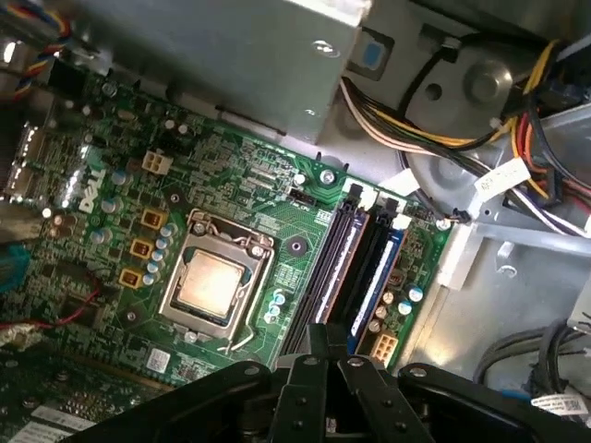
The processor socket at pixel (224, 260) less wide than 2cm? Answer in JSON. -> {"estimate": false}
distance from camera to the green motherboard at pixel (132, 175)? Answer in cm. A rough figure will do. Answer in JSON. -> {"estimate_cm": 21}
The processor socket at pixel (224, 260) is how far from the camera? Answer in cm. A rough figure will do. Answer in JSON. -> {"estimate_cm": 21}
